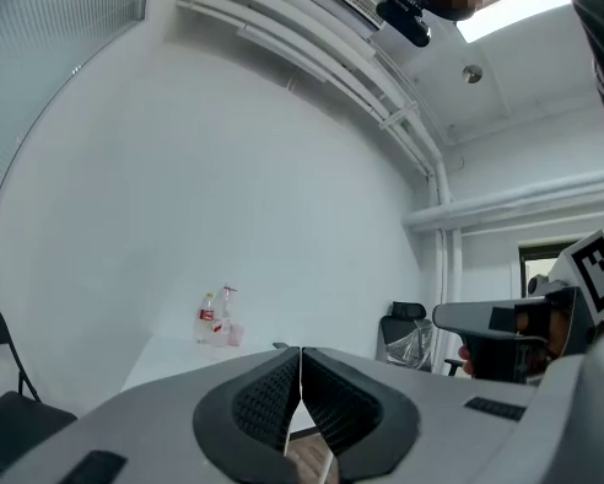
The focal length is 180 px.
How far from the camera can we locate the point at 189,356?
59.1cm

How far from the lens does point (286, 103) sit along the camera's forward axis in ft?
4.444

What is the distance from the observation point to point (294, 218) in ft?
3.951

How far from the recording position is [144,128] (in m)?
0.753

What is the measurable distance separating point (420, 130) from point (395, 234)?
46.32 inches

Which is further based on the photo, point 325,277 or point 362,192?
point 362,192

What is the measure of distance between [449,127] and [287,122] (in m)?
2.189

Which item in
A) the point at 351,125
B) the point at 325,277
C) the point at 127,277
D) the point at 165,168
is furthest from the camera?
the point at 351,125

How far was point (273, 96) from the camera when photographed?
1288 millimetres

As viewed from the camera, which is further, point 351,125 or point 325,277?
point 351,125

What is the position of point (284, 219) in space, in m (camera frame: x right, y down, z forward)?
(-0.111, -0.144, 1.159)

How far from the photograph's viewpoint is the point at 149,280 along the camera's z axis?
0.693m

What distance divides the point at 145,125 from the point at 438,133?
298.1 cm

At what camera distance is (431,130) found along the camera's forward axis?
195.9 centimetres

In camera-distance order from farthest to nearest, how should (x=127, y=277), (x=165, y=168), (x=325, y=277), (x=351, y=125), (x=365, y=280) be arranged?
(x=351, y=125), (x=365, y=280), (x=325, y=277), (x=165, y=168), (x=127, y=277)

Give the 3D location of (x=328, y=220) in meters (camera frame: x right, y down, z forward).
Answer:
(0.197, -0.162, 1.376)

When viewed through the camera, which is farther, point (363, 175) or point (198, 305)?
point (363, 175)

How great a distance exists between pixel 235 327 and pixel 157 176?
0.875 m

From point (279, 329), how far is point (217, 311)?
0.384 meters

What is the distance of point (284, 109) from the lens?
4.343 feet

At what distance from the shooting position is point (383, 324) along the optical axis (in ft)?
5.114

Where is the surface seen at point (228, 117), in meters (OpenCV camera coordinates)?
(-0.467, -0.821, 1.052)

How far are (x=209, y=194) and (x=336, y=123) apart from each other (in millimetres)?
1455
